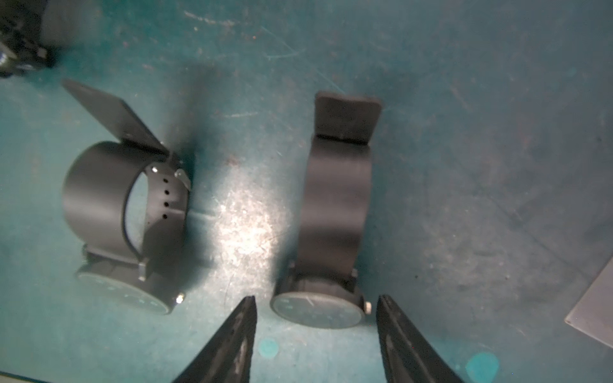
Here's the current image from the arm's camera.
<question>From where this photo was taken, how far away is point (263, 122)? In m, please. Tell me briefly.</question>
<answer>Point (263, 122) appears at a camera distance of 0.103 meters.</answer>
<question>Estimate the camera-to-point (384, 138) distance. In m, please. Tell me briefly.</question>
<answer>Point (384, 138) appears at a camera distance of 0.101 meters.</answer>
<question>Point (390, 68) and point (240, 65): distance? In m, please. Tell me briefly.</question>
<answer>The vector from point (390, 68) to point (240, 65) has a length of 0.069 meters.</answer>
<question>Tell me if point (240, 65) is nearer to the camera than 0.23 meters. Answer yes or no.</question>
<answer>yes</answer>
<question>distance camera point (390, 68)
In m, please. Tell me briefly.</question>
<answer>The z-distance from the camera to point (390, 68) is 0.096 meters.</answer>
